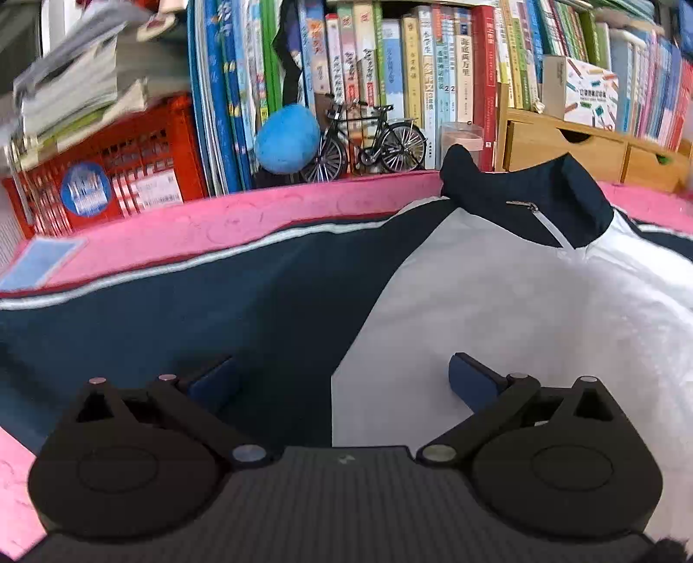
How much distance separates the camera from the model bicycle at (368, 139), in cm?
35.3

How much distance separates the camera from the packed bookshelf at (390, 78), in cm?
32.7

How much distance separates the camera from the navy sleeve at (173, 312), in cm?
17.9

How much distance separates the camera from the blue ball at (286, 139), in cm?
29.1

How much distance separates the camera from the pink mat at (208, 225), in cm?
28.6

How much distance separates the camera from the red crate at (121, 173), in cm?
30.1

